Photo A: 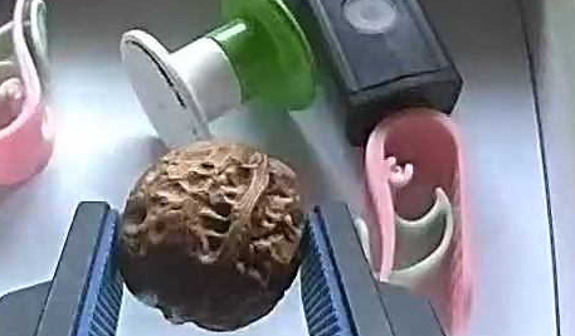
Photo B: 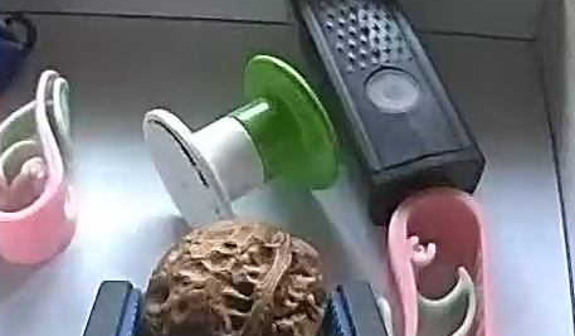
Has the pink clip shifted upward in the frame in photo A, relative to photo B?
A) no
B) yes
B
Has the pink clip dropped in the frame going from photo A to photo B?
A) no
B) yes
B
